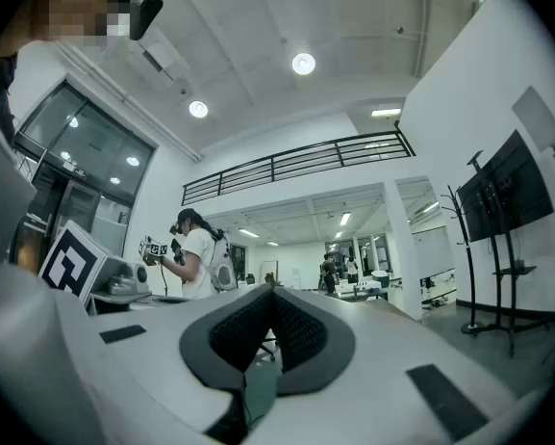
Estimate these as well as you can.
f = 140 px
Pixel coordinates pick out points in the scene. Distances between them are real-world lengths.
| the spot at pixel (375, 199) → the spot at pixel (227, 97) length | 5.0m |
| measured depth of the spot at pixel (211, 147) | 4.1m |
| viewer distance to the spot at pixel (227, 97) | 3.2m |
